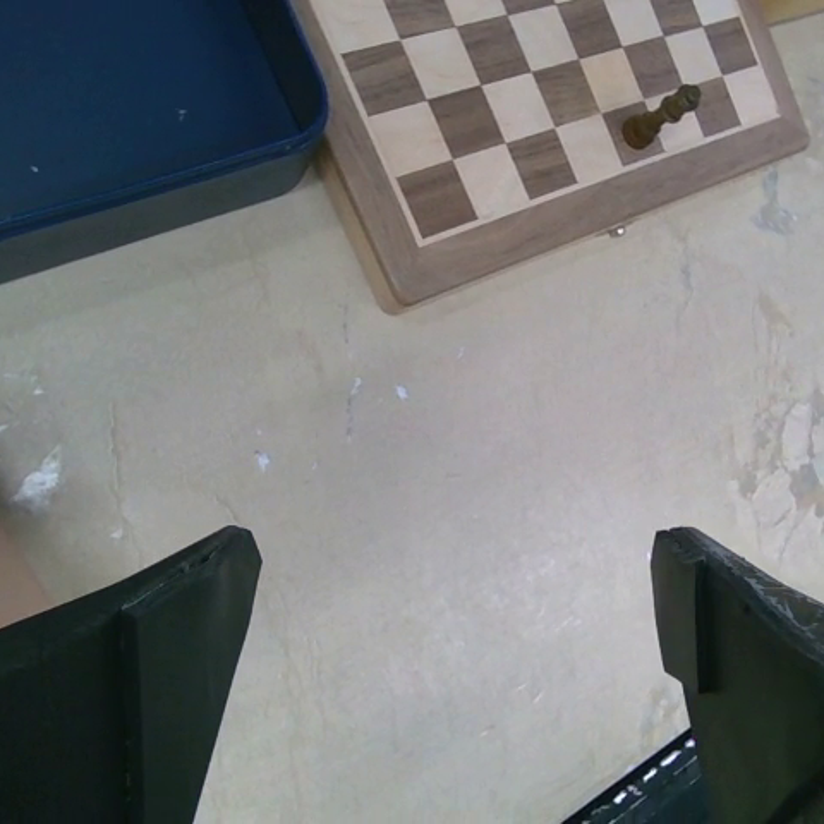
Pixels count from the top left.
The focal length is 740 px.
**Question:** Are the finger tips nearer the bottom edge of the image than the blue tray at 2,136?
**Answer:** yes

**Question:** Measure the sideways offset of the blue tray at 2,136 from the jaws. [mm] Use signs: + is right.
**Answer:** -192

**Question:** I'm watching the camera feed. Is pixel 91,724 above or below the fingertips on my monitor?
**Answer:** below

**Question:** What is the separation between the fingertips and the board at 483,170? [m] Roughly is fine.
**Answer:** 0.25

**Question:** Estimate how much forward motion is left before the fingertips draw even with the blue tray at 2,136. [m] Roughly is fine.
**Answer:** 0.20

